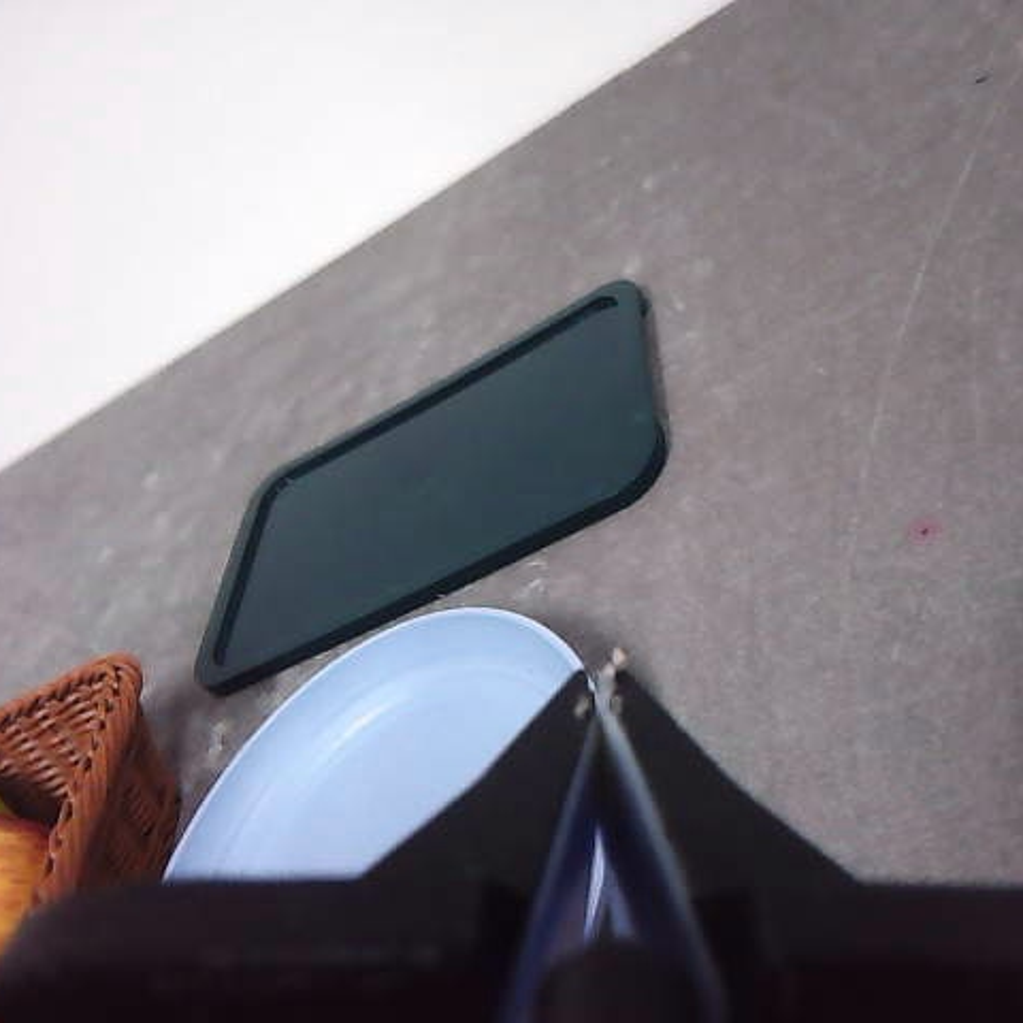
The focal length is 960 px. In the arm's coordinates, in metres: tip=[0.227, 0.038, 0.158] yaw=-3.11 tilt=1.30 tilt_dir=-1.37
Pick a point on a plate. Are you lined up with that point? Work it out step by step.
Plate: at (374, 755)
Spot straight below the gripper: below the picture
Error right in the picture ≈ -0.187 m
Error up in the picture ≈ 0.153 m
Picture right, in the arm's axes = (cos(yaw), sin(yaw)) = (cos(-3.11), sin(-3.11)) = (-1.000, -0.032)
Picture up, in the arm's axes = (-sin(yaw), cos(yaw)) = (0.032, -1.000)
Move = error right * picture right + error up * picture up = -0.187 * (-1.000, -0.032) + 0.153 * (0.032, -1.000) = (0.192, -0.147) m
Target = tip + move = (0.227, 0.038) + (0.192, -0.147) = (0.419, -0.109) m
Distance to move = sqrt(0.192^2 + (-0.147)^2) = 0.242 m
Lined up (within 0.02 m)? 0.242 >= 0.02, so no
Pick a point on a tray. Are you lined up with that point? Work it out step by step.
Tray: at (446, 486)
Spot straight below the gripper: below the picture
Error right in the picture ≈ -0.164 m
Error up in the picture ≈ 0.292 m
Picture right, in the arm's axes = (cos(yaw), sin(yaw)) = (cos(-3.11), sin(-3.11)) = (-1.000, -0.032)
Picture up, in the arm's axes = (-sin(yaw), cos(yaw)) = (0.032, -1.000)
Move = error right * picture right + error up * picture up = -0.164 * (-1.000, -0.032) + 0.292 * (0.032, -1.000) = (0.173, -0.287) m
Target = tip + move = (0.227, 0.038) + (0.173, -0.287) = (0.400, -0.249) m
Distance to move = sqrt(0.173^2 + (-0.287)^2) = 0.335 m
Lined up (within 0.02 m)? 0.335 >= 0.02, so no
